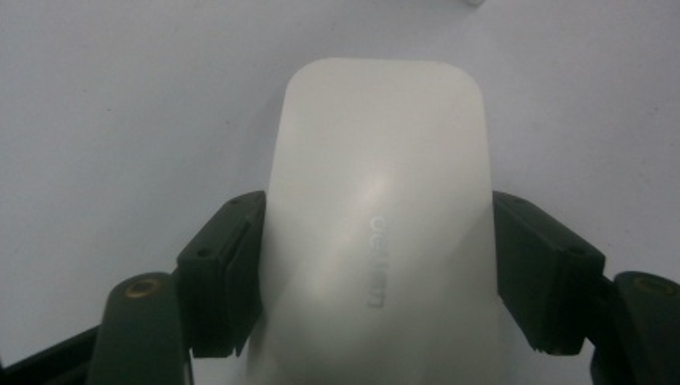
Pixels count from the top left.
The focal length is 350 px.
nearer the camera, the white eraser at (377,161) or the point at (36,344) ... The white eraser at (377,161).
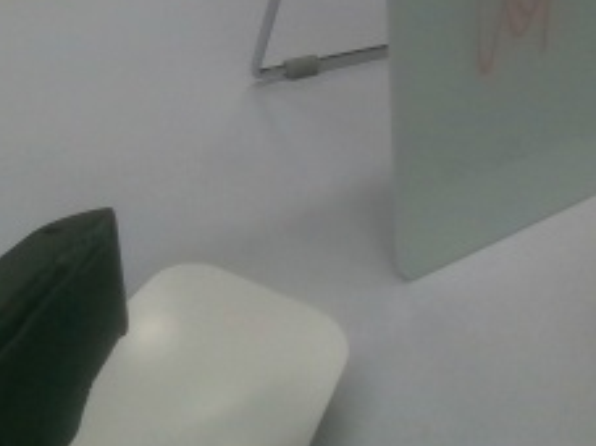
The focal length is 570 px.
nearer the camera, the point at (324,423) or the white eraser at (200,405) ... The white eraser at (200,405).
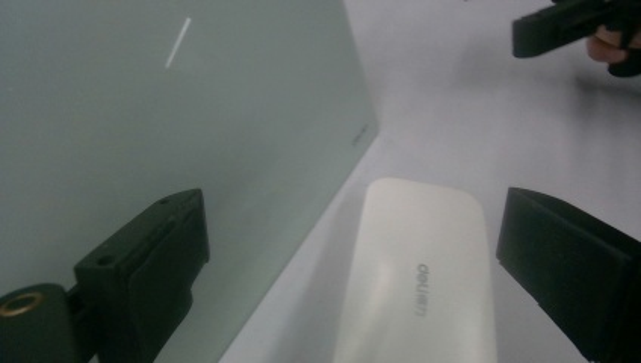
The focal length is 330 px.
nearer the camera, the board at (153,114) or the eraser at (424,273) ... The board.
